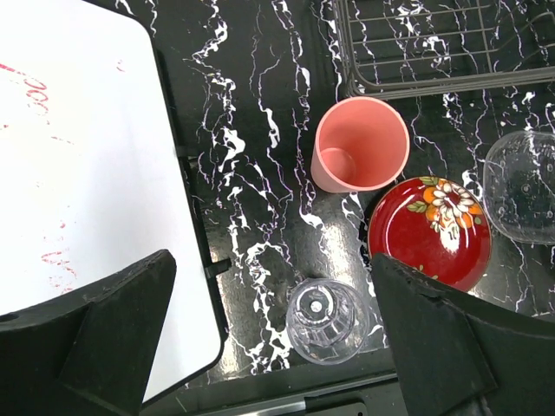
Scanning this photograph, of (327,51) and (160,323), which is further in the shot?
(327,51)

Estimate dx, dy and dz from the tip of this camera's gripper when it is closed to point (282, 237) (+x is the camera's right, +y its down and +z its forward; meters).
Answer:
(0.006, 0.013, 0.278)

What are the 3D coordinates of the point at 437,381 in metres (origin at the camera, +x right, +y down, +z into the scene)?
(0.042, 0.045, 0.089)

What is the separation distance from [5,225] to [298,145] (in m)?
0.31

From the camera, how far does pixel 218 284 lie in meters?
0.42

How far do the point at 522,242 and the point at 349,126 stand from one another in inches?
11.39

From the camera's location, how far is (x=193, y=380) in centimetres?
40.9

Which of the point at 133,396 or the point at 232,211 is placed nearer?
the point at 133,396

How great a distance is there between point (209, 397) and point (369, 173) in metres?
0.34

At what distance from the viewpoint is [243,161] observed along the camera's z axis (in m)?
0.43

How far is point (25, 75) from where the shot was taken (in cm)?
29.4

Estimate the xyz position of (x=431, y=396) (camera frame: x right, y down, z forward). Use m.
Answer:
(0.042, 0.051, 0.092)

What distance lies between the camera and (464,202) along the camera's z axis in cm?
42.7

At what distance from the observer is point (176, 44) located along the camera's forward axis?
438 mm

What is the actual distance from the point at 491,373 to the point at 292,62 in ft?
1.45

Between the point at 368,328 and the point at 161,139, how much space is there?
13.40 inches

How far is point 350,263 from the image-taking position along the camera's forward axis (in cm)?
42.8

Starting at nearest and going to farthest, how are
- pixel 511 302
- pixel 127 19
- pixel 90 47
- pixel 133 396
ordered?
pixel 133 396, pixel 90 47, pixel 127 19, pixel 511 302

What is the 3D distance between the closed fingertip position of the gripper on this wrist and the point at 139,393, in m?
0.07

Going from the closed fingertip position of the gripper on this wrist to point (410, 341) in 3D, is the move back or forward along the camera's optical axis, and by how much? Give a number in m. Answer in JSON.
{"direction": "back", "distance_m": 0.044}

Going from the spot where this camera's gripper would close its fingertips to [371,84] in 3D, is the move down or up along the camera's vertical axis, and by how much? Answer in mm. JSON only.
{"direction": "up", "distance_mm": 142}

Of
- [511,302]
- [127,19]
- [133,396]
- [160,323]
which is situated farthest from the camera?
[511,302]

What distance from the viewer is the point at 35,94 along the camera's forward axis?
0.30m

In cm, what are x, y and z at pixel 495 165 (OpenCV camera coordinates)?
(28.9, -6.0, 44.6)

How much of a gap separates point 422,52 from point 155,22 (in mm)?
358

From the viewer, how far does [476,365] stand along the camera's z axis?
72 mm

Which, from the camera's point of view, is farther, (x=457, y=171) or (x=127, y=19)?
(x=457, y=171)
